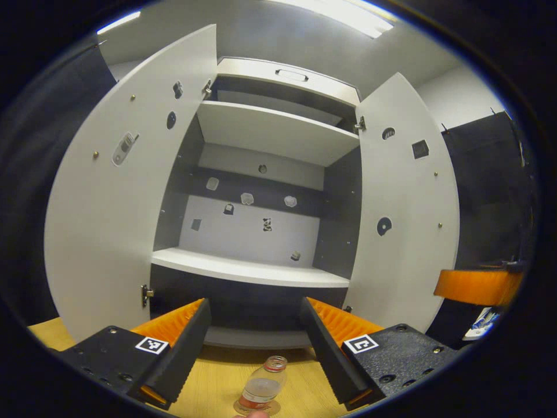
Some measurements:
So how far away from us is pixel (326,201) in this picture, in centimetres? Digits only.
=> 67.7
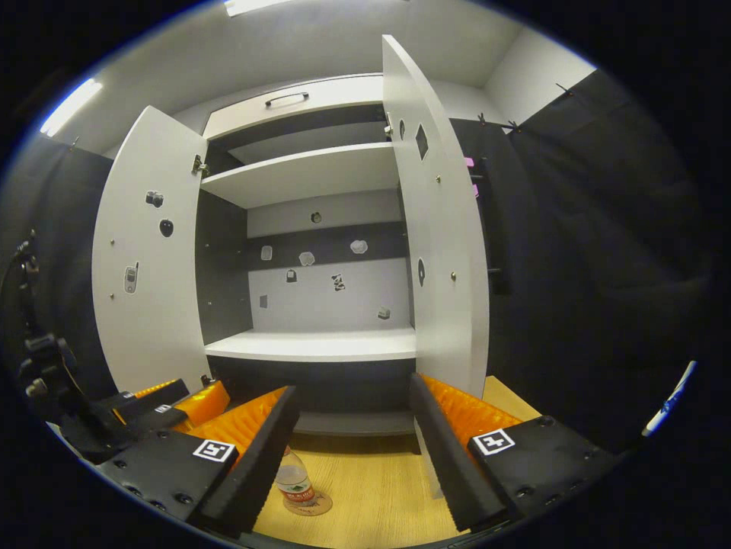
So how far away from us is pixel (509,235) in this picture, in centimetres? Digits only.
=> 91.5
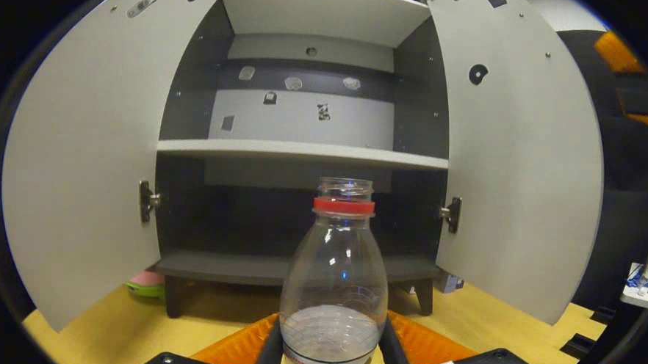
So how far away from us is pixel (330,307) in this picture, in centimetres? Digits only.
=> 9.0
